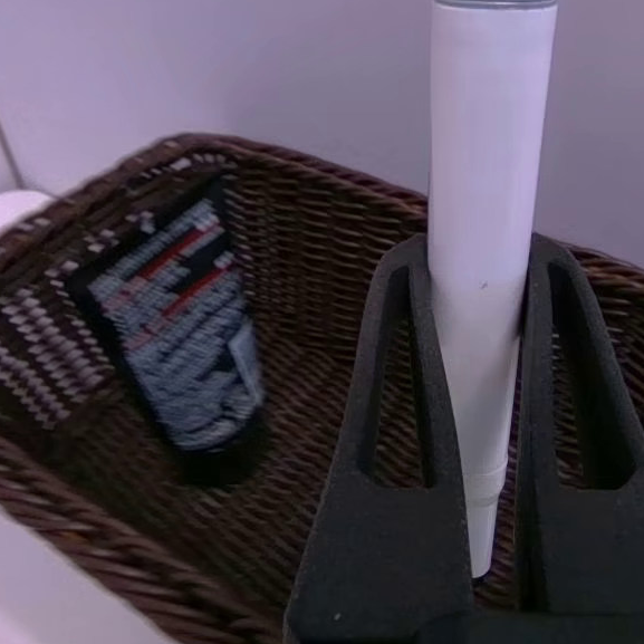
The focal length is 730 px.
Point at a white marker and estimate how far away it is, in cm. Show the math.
Location: (491, 108)
Edges: (429, 226), (533, 232)
Span in the image = sqrt((533 - 429)**2 + (232 - 226)**2) = 104 px
Actual span ~ 1.4 cm
Depth = focal length * actual span / span in the image = 730 * 1.4 / 104 = 9.8 cm
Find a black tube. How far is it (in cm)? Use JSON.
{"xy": [174, 333], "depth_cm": 27.5}
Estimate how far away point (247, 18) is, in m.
0.333
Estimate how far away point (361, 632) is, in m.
0.060
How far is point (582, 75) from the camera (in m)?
0.257
